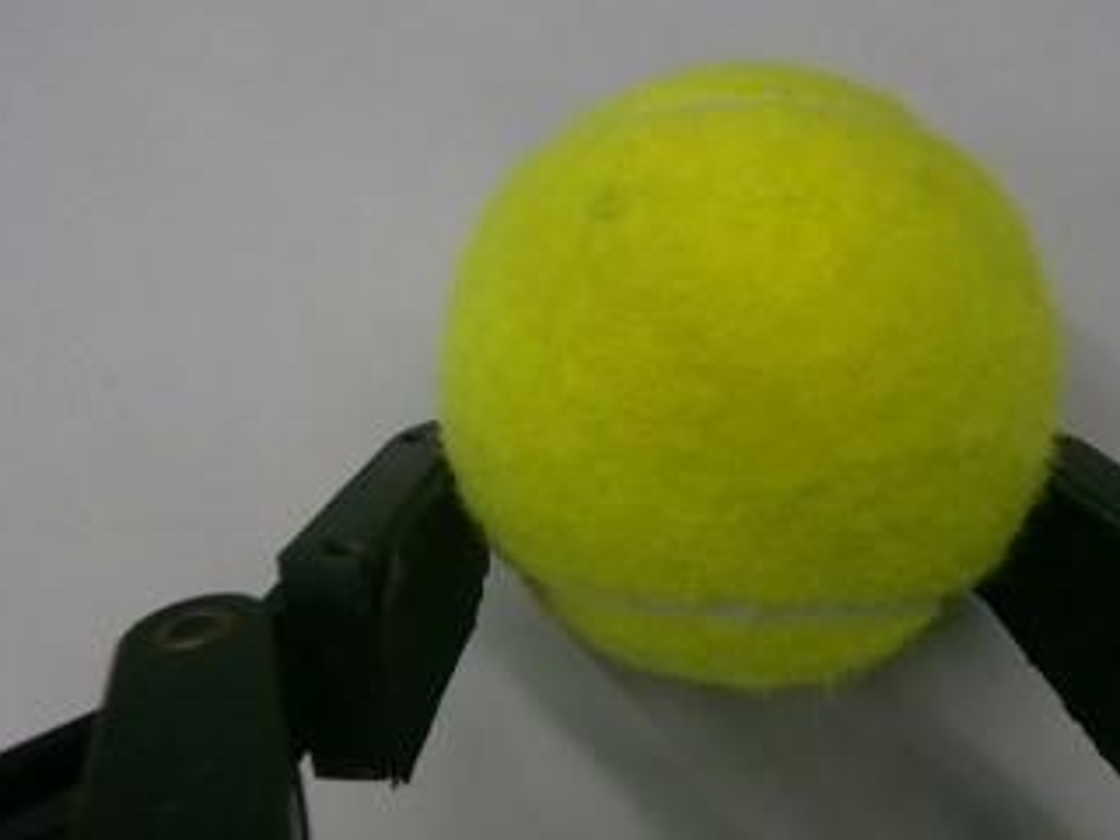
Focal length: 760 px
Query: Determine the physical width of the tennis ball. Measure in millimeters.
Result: Roughly 54 mm.
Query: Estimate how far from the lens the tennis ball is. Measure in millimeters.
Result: Roughly 56 mm.
